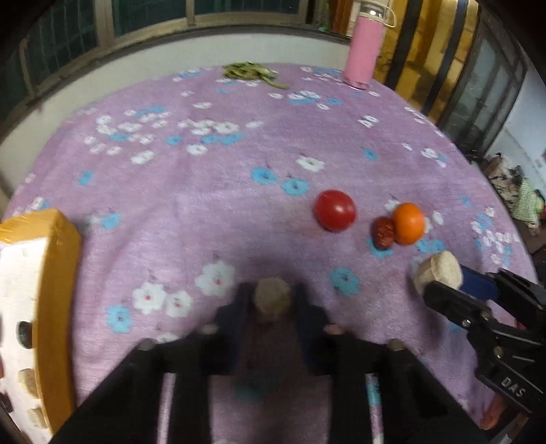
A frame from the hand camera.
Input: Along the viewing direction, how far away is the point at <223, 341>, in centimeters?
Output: 7.6 centimeters
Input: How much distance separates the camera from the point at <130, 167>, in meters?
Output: 0.181 meters
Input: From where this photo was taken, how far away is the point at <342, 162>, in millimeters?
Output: 202 millimeters
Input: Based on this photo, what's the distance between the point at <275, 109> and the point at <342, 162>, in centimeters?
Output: 12.8 centimeters
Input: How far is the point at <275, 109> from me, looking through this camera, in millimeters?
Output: 253 millimeters
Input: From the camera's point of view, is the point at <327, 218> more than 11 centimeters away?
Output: Yes
